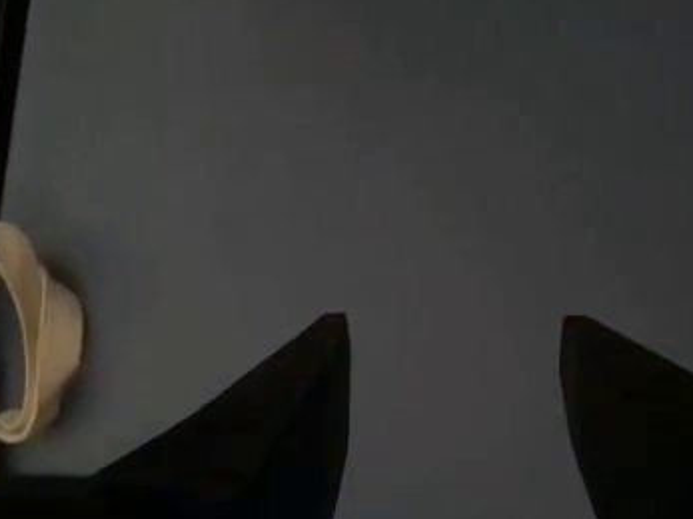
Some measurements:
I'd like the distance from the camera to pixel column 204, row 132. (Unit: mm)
349
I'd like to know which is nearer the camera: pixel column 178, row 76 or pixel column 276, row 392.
pixel column 276, row 392
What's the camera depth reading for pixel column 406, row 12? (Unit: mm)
255
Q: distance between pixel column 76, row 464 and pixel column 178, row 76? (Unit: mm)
259
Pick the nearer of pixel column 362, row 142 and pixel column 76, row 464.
pixel column 362, row 142
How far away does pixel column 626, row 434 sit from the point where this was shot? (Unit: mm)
80
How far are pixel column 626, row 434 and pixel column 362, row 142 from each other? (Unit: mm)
206
